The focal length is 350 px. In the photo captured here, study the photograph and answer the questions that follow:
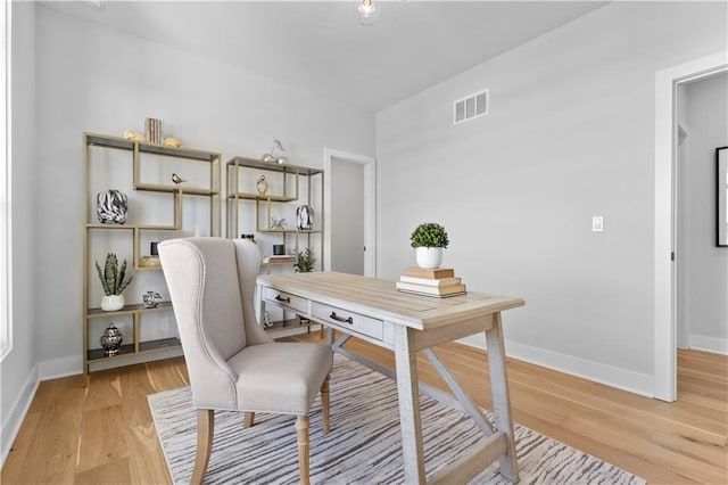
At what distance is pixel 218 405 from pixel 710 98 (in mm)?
4671

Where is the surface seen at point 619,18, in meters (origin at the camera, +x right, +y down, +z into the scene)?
(1.82, -1.59, 2.47)

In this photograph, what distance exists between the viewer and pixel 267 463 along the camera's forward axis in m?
1.58

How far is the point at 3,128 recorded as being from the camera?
1.85 meters

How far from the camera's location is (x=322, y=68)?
345 centimetres

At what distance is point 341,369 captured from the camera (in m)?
2.72

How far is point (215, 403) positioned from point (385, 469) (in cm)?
79

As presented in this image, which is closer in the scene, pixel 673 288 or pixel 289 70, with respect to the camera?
pixel 673 288

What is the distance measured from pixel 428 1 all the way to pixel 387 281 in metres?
2.02

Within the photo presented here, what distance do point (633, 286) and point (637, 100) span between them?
1.28 metres

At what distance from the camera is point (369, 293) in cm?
159

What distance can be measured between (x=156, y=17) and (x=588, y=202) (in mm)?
3604

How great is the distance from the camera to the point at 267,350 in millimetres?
1631

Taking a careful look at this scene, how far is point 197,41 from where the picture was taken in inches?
117

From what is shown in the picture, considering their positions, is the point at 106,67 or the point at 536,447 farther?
the point at 106,67

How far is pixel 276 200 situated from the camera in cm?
365

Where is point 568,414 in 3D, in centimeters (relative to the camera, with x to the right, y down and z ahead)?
(120, 101, 204)

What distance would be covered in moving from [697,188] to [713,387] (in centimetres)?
194

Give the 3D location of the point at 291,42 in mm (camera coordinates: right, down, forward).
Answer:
(-622, -1719, 2984)

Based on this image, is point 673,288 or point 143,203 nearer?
point 673,288

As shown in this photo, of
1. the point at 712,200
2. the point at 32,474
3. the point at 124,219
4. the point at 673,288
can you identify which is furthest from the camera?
the point at 712,200

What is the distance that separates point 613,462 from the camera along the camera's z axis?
1.59 meters

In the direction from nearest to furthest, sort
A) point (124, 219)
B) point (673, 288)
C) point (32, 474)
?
point (32, 474) < point (673, 288) < point (124, 219)
